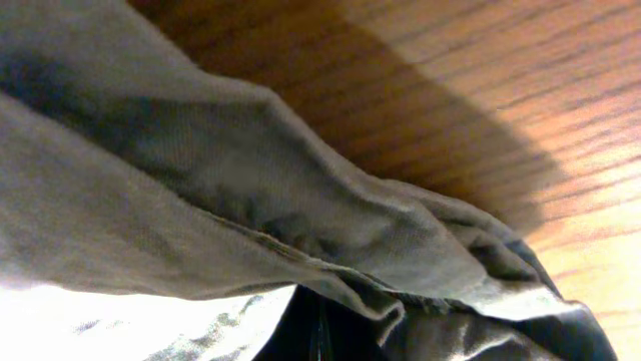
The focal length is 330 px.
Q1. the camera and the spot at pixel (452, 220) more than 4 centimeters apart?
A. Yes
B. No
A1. A

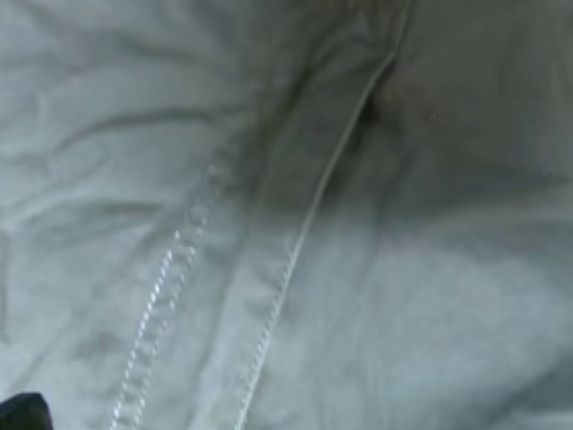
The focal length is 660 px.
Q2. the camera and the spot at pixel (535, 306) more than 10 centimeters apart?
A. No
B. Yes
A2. B

